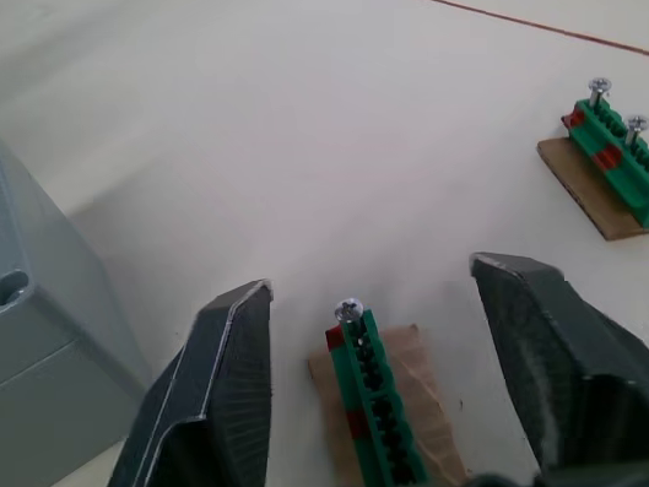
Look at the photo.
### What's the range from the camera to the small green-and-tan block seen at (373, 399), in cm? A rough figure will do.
10 centimeters

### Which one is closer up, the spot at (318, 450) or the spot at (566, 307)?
The spot at (566, 307)

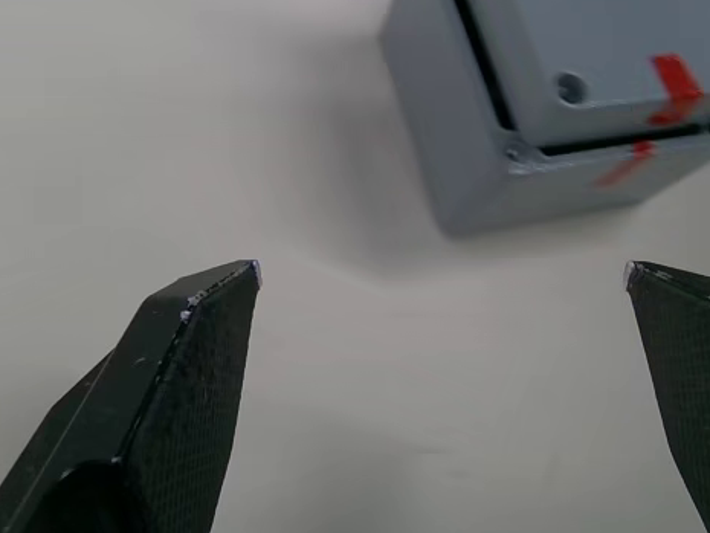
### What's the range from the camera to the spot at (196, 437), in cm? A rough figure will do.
7 centimeters

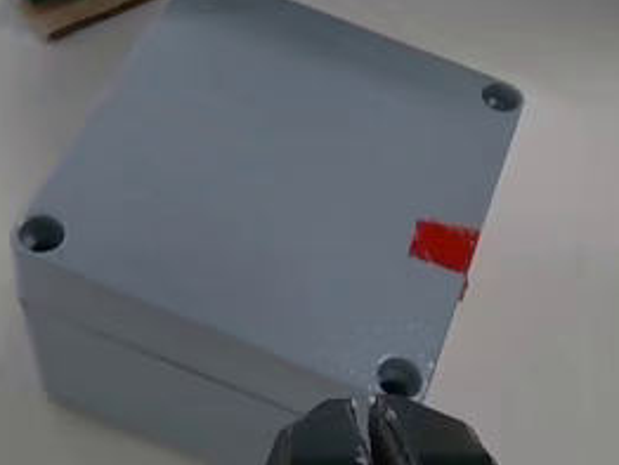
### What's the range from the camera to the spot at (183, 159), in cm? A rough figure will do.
16 centimeters

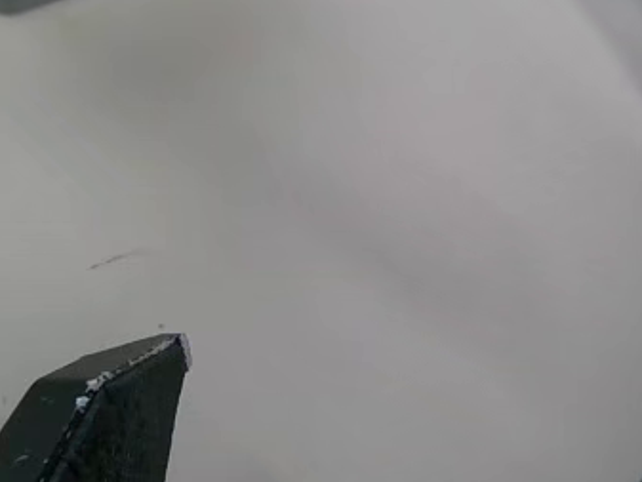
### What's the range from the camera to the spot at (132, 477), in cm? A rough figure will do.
8 centimeters

